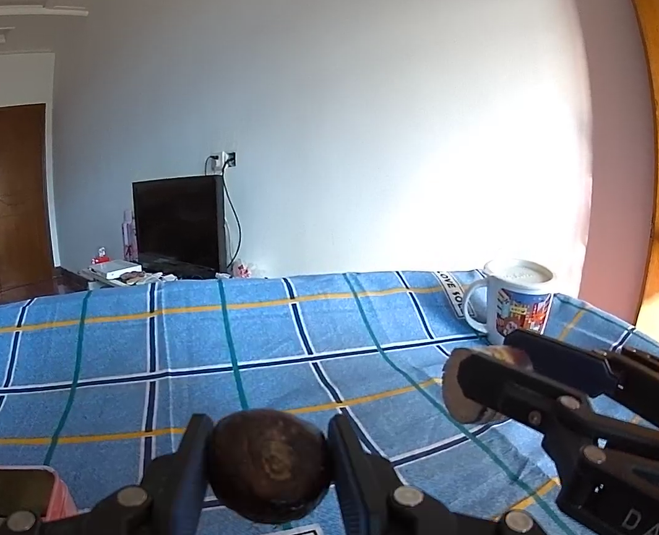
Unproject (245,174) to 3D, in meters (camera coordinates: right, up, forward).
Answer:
(-0.371, 0.436, 1.673)

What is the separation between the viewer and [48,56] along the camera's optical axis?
2935 millimetres

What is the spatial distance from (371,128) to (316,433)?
4.317ft

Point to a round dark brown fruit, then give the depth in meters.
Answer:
(270, 474), 0.089 meters

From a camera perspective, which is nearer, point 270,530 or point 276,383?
point 270,530

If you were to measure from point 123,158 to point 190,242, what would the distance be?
119.7 centimetres

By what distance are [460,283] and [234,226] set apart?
1400 mm

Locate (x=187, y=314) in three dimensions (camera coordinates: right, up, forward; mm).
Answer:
(-148, -47, 372)

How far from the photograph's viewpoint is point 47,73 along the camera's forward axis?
9.861ft

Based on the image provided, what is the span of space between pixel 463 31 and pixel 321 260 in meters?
1.036

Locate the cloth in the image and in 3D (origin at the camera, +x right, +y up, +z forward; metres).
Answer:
[219, 352], at (-0.105, -0.081, 0.348)

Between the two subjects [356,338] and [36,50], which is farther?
[36,50]

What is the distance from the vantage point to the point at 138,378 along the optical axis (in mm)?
301

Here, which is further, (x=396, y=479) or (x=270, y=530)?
(x=270, y=530)

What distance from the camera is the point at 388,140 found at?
126.7cm

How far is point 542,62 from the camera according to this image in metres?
0.900

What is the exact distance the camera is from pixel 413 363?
379 mm

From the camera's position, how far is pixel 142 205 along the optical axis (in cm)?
191.1

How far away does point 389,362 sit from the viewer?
378mm
